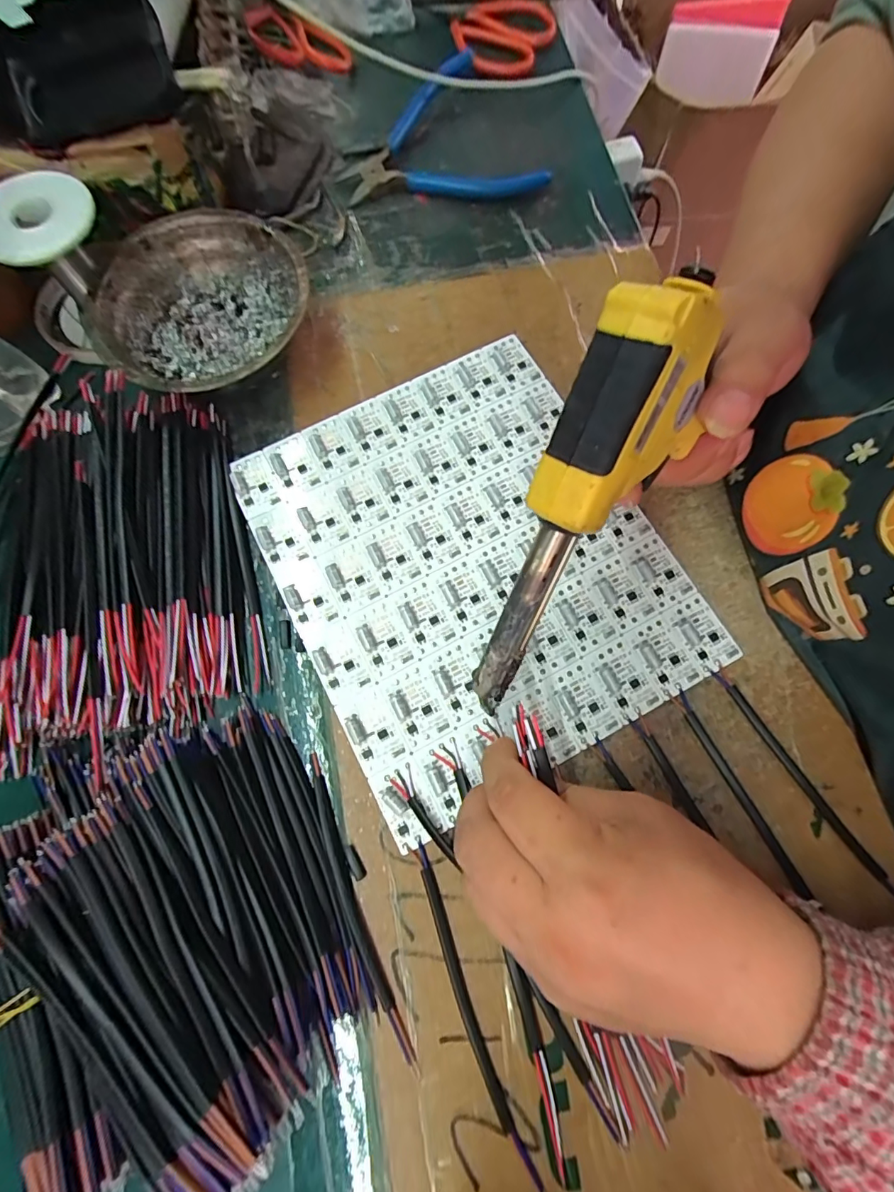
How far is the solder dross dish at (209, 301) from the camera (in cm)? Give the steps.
Endpoints: (84, 310), (305, 310)
True size ≈ 13.7 cm
Size in the image = 305 - 84 = 221 px
Focal length ≈ 470 px
Distance = focal length × true size / size in the image = 470 × 13.7 / 221 = 29.1 cm
